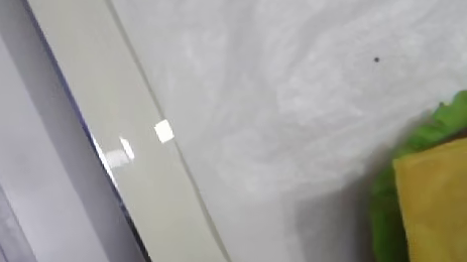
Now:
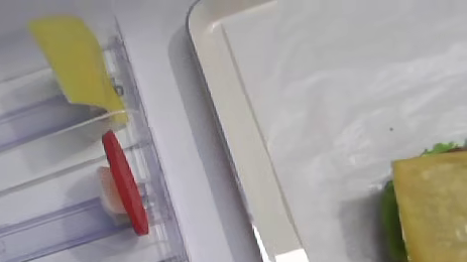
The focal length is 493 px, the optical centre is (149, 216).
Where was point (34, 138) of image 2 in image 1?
out of view
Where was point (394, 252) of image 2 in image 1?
out of view
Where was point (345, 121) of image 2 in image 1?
[296, 49]
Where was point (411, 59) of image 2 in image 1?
out of view
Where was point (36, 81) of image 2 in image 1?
out of view
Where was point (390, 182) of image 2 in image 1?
[384, 175]
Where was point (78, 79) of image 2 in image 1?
out of view
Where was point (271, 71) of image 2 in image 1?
out of view
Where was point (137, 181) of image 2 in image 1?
out of view
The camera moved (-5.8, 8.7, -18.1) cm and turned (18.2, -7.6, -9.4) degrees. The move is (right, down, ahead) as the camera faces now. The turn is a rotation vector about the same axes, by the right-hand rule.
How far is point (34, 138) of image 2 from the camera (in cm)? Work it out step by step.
Same point in image 1: out of view, so can't triangulate
Estimated depth ≈ 45.6 cm
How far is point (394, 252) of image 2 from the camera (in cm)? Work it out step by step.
Same point in image 1: out of view, so can't triangulate
Estimated depth ≈ 35.0 cm
